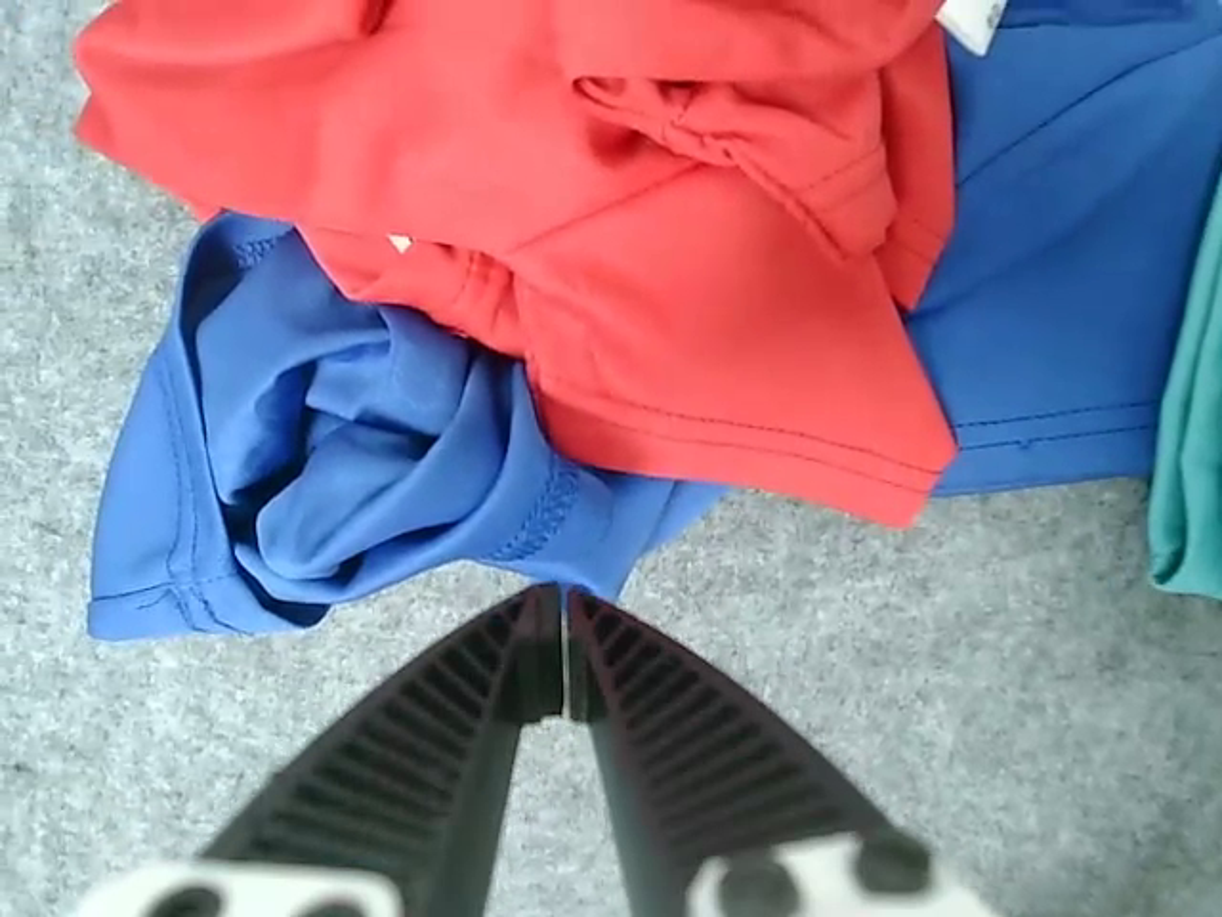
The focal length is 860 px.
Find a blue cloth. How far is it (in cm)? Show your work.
Position in the image: (1089, 128)
Edge pixels: (955, 228), (1192, 265)
Size in the image = sqrt((1192 - 955)**2 + (265 - 228)**2) = 240 px
True size ~ 5.8 cm
Depth = focal length * true size / size in the image = 860 * 5.8 / 240 = 20.8 cm
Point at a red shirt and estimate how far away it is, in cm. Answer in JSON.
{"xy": [680, 205], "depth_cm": 17.3}
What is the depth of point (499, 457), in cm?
16.5
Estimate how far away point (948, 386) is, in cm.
21.3
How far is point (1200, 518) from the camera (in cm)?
20.9
